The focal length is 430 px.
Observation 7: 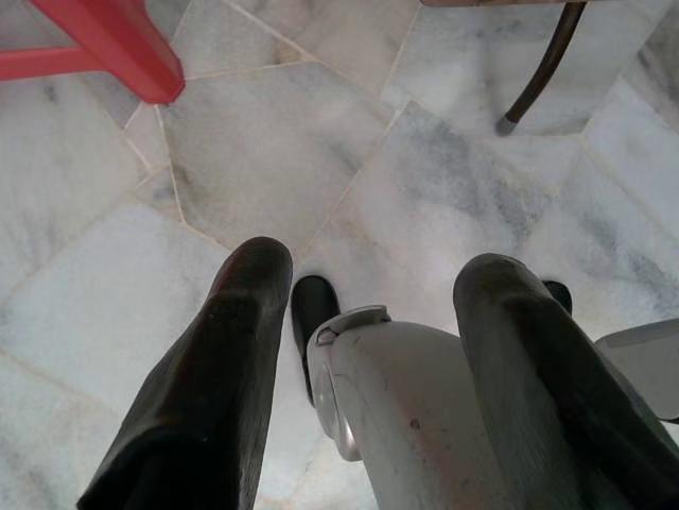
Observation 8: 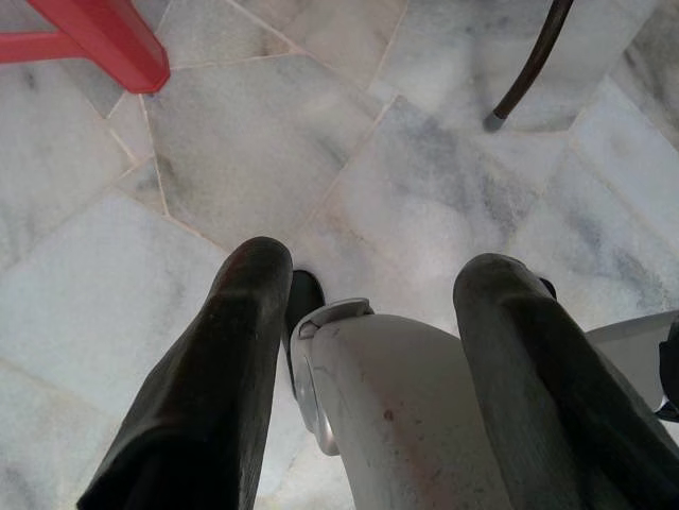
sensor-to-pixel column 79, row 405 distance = 60.8 cm
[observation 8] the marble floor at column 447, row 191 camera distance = 65.3 cm
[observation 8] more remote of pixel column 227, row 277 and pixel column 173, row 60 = pixel column 173, row 60
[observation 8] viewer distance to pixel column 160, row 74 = 60.0 cm
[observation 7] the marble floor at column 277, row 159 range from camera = 63.9 cm
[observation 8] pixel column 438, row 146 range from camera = 65.2 cm
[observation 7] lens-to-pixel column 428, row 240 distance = 65.2 cm
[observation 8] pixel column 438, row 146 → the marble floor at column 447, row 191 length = 7.0 cm
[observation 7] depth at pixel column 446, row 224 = 65.4 cm
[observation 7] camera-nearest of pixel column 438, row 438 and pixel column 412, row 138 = pixel column 438, row 438
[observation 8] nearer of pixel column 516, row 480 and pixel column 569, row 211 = pixel column 516, row 480
